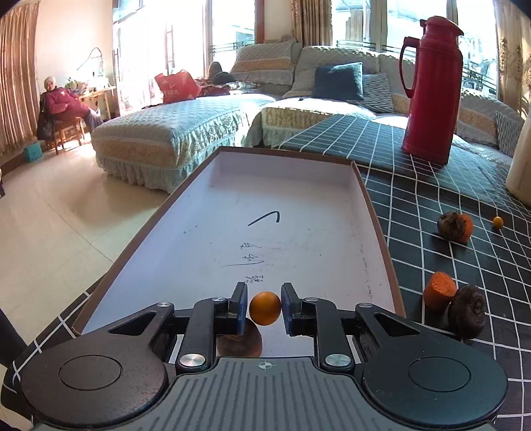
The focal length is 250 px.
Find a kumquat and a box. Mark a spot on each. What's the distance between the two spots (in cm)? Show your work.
Kumquat: at (265, 307), depth ≈ 12.1 cm
Box: at (315, 221), depth ≈ 28.0 cm
Offset across the image ≈ 7.5 cm
Depth offset = 28.0 − 12.1 = 15.9 cm
Straight-line distance = √(offset across the image² + depth offset²) = √(7.5² + 15.9²) = 17.6 cm
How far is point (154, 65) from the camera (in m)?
2.720
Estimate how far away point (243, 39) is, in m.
2.222
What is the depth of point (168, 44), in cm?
200.4
